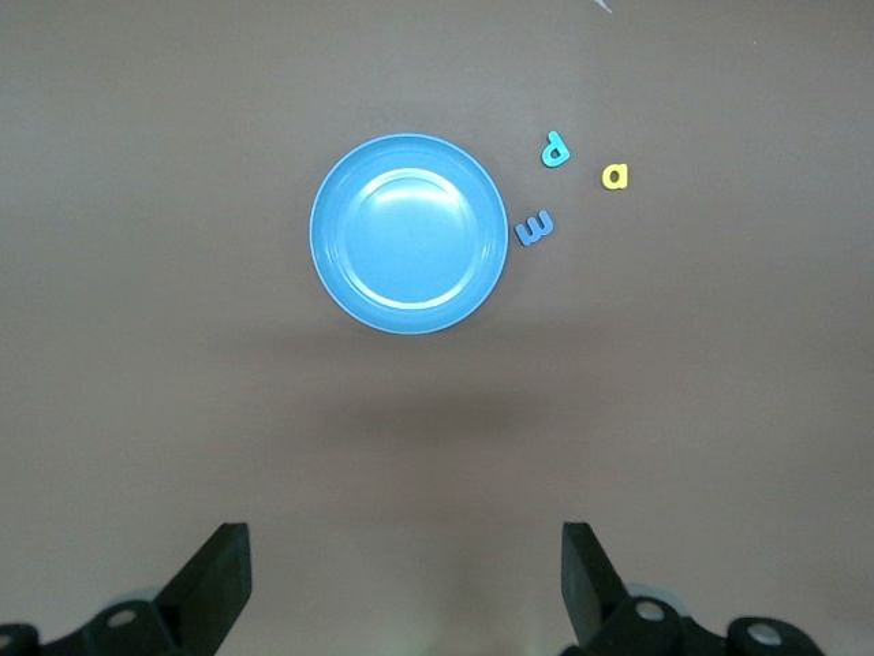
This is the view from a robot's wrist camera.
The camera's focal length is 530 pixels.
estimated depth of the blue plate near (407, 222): 54 cm.
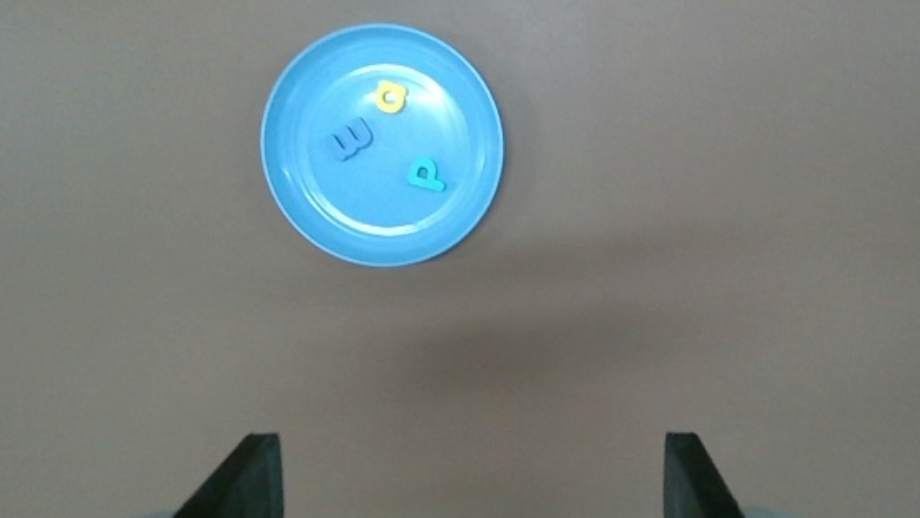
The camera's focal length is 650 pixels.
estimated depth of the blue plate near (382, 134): 55 cm.
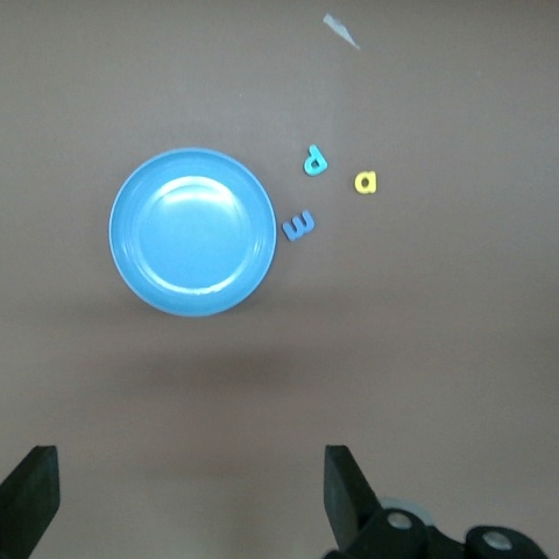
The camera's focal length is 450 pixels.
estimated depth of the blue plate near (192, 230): 55 cm.
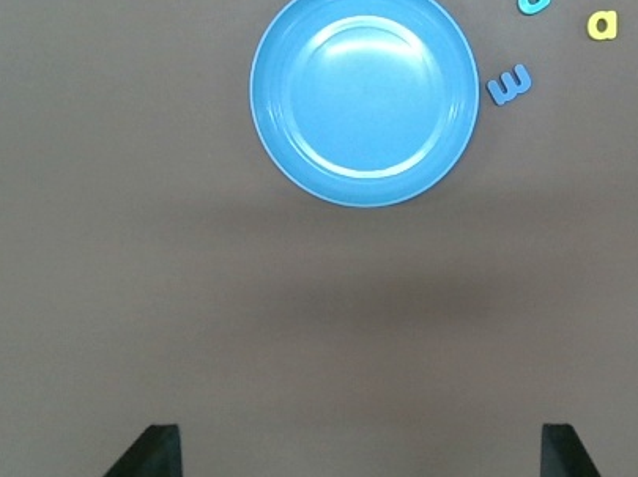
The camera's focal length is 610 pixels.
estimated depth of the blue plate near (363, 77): 54 cm.
